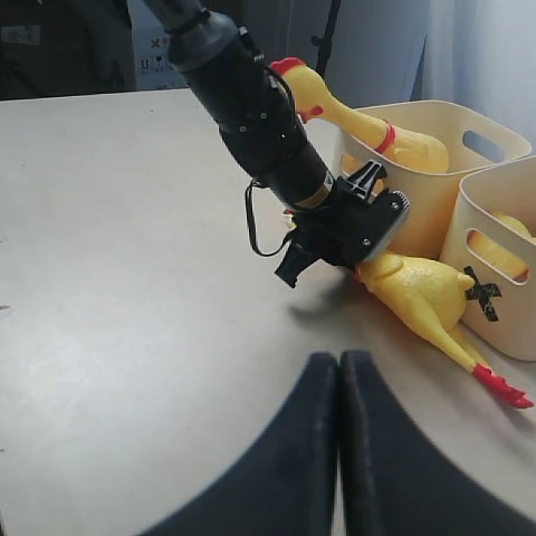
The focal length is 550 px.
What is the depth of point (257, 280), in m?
0.620
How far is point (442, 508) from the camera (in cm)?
6.3
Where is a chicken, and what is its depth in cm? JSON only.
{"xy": [423, 290], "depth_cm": 54.4}
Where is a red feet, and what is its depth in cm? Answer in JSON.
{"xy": [515, 396], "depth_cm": 49.9}
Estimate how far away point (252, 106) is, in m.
0.422
